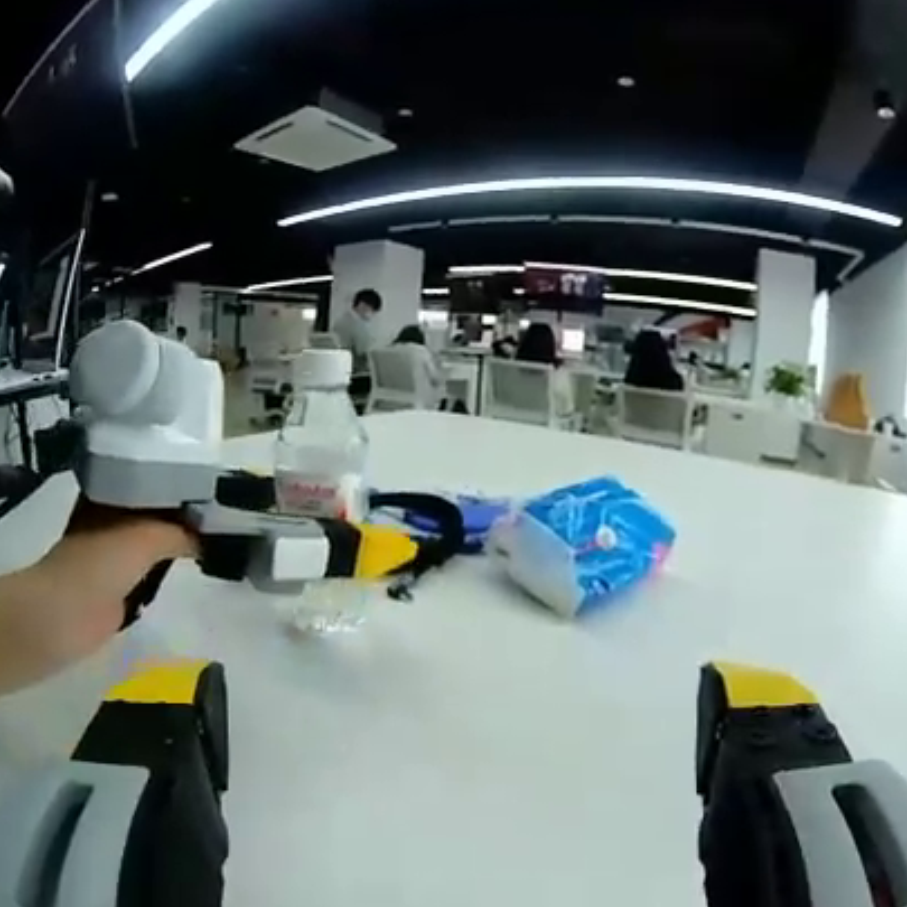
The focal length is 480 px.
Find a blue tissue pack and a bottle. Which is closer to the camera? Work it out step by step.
Blue tissue pack: pixel (581, 543), depth: about 34.7 cm
Bottle: pixel (323, 442), depth: about 25.4 cm
Compare the depths: 25.4 < 34.7
Answer: bottle
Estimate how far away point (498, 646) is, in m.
0.307
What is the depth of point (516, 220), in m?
5.466
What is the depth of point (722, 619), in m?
0.334
